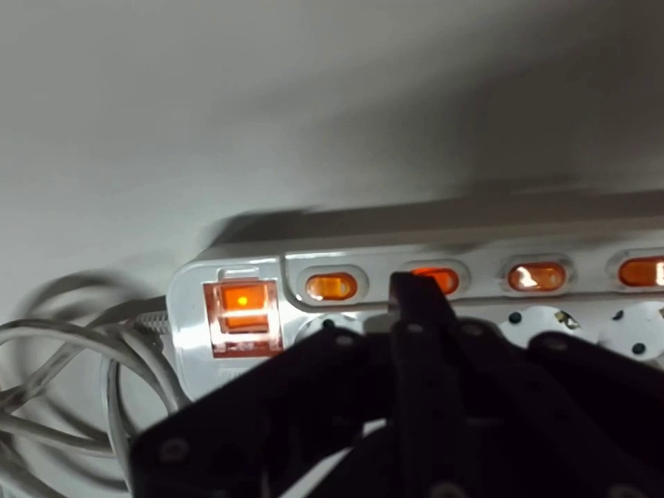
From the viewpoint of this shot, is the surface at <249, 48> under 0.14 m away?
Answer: no
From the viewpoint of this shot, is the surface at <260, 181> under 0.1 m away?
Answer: no
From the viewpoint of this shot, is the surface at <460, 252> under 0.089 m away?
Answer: no
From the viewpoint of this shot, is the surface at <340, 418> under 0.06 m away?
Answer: no
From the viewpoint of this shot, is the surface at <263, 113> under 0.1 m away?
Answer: no
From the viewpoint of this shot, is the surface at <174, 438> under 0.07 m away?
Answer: no
